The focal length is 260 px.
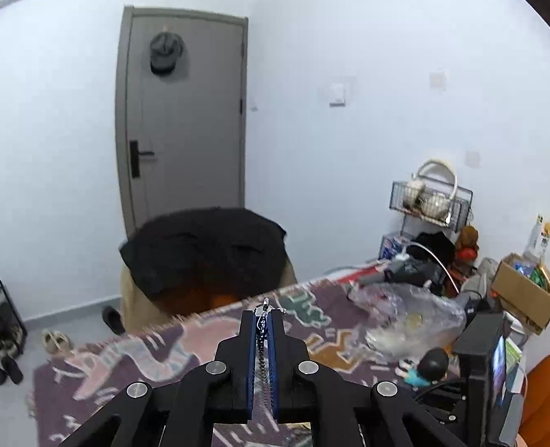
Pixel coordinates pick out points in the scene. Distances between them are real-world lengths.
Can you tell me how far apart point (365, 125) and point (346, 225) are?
46.5 cm

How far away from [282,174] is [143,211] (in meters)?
0.900

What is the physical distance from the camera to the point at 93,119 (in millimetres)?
1116

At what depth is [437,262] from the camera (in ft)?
1.981

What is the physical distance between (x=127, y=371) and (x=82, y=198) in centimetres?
129.6

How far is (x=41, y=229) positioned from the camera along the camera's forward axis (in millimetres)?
1058

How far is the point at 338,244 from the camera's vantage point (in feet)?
4.015

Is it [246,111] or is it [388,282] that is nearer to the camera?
[388,282]

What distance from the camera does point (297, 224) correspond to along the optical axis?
1454 millimetres

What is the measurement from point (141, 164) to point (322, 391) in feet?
5.270

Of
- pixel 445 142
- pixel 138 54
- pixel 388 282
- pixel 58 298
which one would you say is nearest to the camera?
pixel 388 282

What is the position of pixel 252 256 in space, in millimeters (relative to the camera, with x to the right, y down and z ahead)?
(-64, 91, 709)

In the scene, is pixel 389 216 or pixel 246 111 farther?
pixel 246 111

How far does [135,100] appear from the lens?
1226 mm

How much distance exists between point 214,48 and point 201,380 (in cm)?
185.8

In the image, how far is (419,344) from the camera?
38.3 cm

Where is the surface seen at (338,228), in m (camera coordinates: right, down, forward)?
(0.306, 0.023, 1.205)

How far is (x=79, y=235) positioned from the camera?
48.87 inches

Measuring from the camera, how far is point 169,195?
5.094 feet

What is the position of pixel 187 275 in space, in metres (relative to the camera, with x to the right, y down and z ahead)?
(-0.225, 0.131, 0.622)

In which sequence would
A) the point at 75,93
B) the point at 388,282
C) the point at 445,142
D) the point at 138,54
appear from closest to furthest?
the point at 388,282 < the point at 445,142 < the point at 75,93 < the point at 138,54

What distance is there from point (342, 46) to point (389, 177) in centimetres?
64.6

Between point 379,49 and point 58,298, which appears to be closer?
point 379,49
